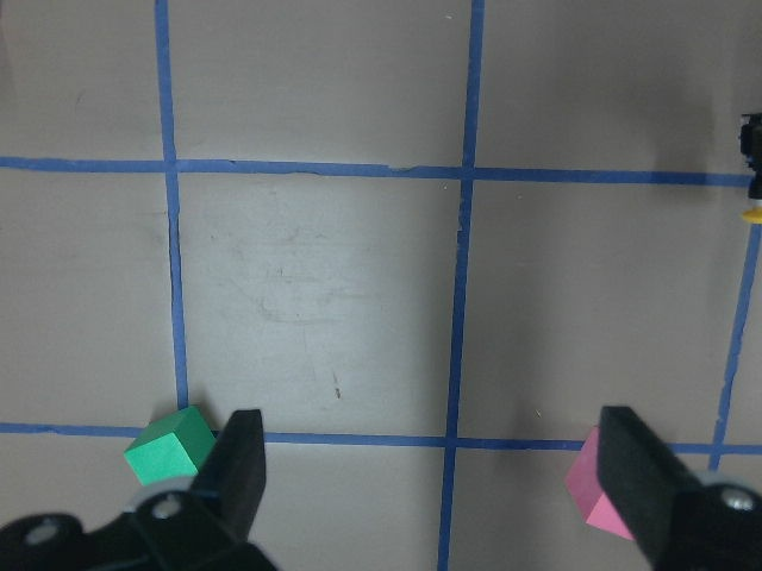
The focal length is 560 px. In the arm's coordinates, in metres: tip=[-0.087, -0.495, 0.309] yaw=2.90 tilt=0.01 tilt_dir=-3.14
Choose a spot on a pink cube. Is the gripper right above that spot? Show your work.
Pink cube: pixel (599, 512)
Where the gripper would land: (409, 255)
Offset right in the image: about 0.151 m
Offset up in the image: about -0.204 m
Image right, in the arm's axes = (cos(yaw), sin(yaw)) = (cos(2.90), sin(2.90)) = (-0.971, 0.239)
Image up, in the arm's axes = (-sin(yaw), cos(yaw)) = (-0.239, -0.971)
Move = offset right * image right + offset up * image up = 0.151 * (-0.971, 0.239) + (-0.204) * (-0.239, -0.971) = (-0.098, 0.234) m
New position = tip + move = (-0.087, -0.495) + (-0.098, 0.234) = (-0.185, -0.261) m
Length of the move = sqrt((-0.098)^2 + 0.234^2) = 0.254 m
Lined up (within 0.02 m)? 0.254 >= 0.02, so no
